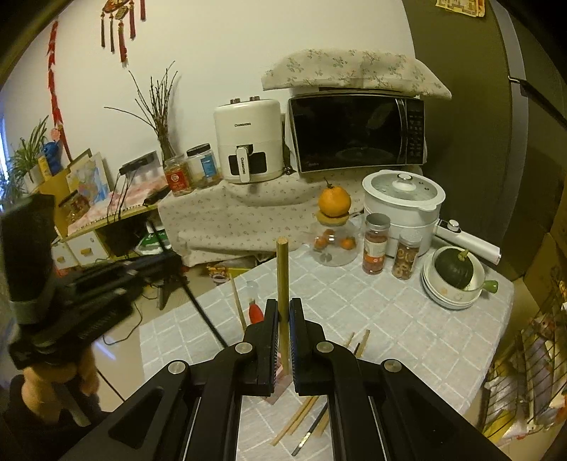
- What's the camera's distance to the air fryer at (248, 140) in centimetres?
- It's roughly 64.5 cm from the lens.
- What is the depth value of the wooden chopstick at (282, 273) in centimetres?
- Somewhere near 10.7 cm.
- Give the depth of the dark green squash at (454, 268) relative to the camera. Give it in centimetres.
- 36.4 cm or so.
- How far is the microwave at (358, 131) from where the picture was taken in centimetres?
- 57.3 cm or so.
- How far back from the lens is the white rice cooker at (402, 206) in centimetres?
- That's 44.0 cm.
